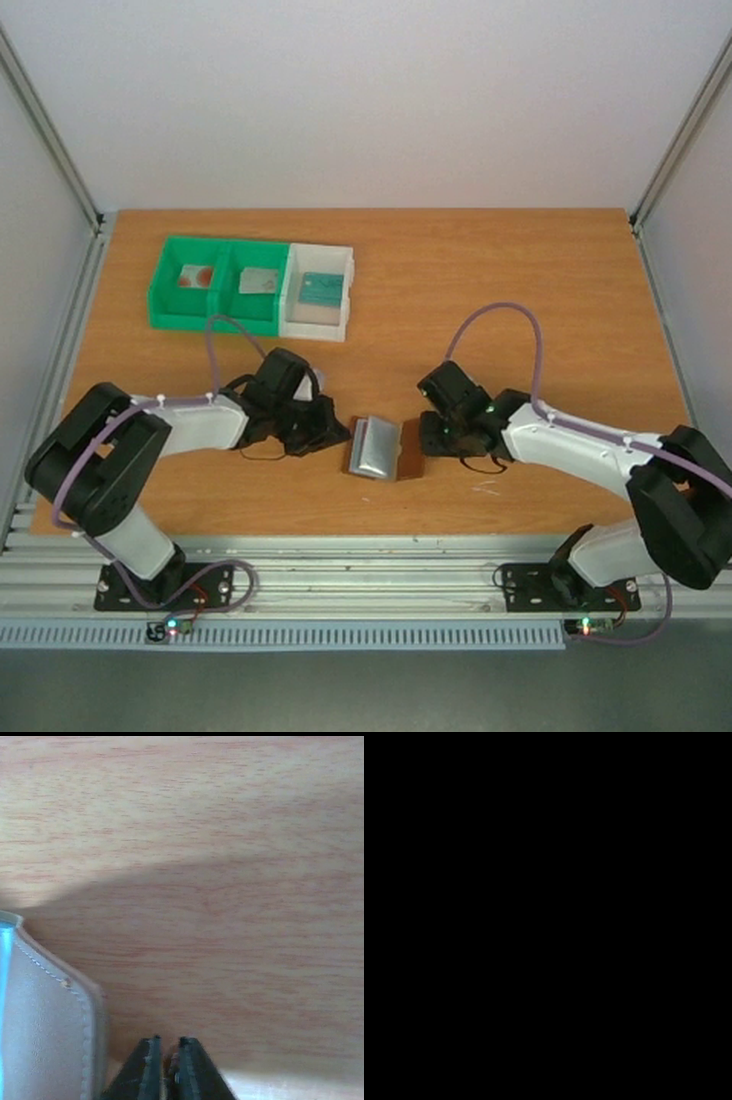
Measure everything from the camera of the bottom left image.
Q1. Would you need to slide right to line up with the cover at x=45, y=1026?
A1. nope

